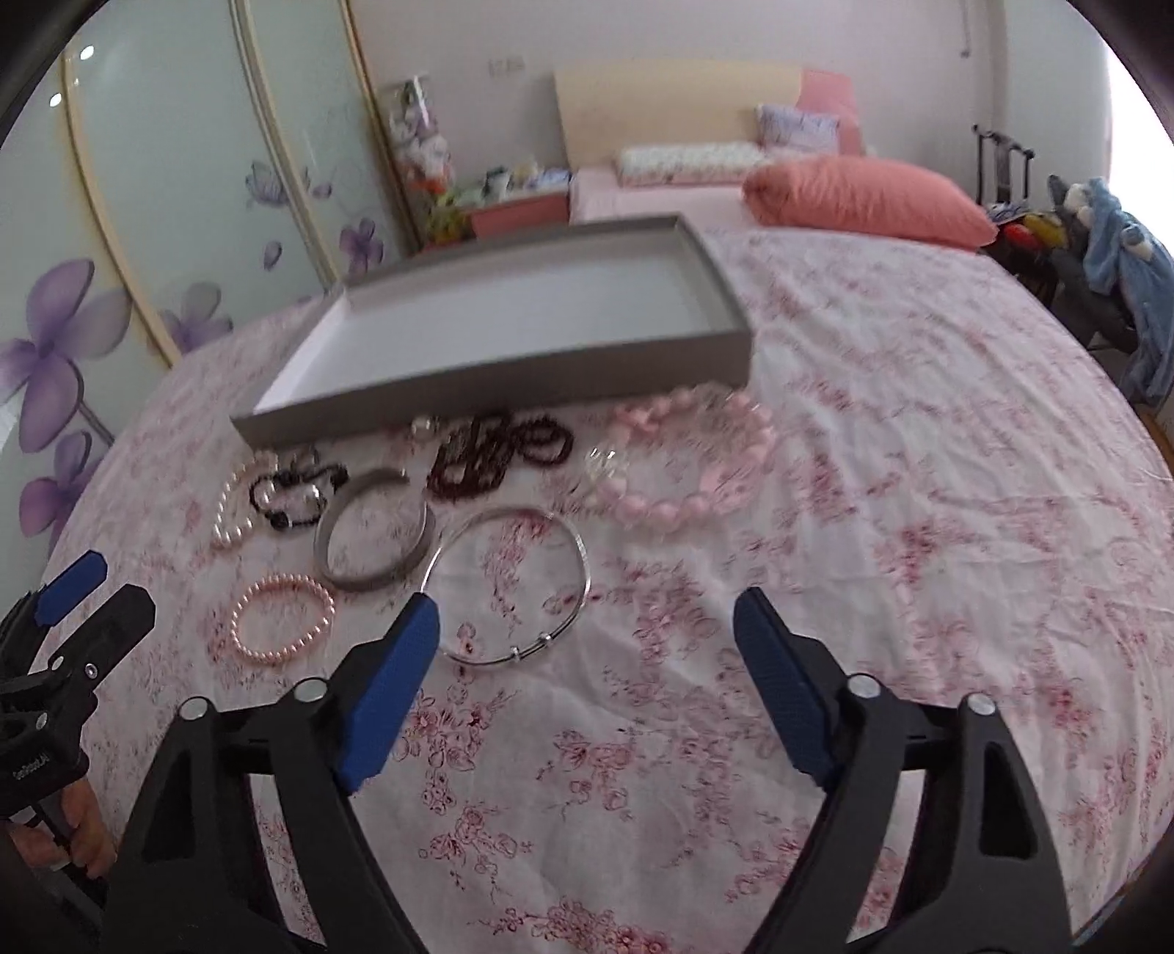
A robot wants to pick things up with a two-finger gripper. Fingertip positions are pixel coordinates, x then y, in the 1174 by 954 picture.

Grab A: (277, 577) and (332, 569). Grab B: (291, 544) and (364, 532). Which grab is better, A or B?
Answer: B

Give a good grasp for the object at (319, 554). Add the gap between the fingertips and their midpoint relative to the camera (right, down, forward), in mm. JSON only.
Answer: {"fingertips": [[307, 536], [346, 529]], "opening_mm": 26, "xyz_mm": [-126, 27, 193]}

